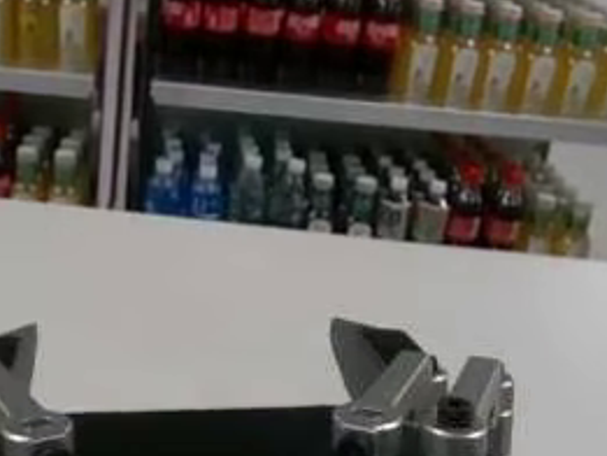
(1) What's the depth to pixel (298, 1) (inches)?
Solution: Approximately 53.4 inches.
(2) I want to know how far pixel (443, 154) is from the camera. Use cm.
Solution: Approximately 163.1 centimetres.
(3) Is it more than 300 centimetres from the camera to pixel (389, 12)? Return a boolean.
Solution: False
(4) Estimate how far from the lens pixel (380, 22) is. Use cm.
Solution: Approximately 138.4 centimetres.
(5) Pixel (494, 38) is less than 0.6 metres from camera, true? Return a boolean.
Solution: False
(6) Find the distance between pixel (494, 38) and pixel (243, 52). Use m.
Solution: Approximately 0.445 metres.
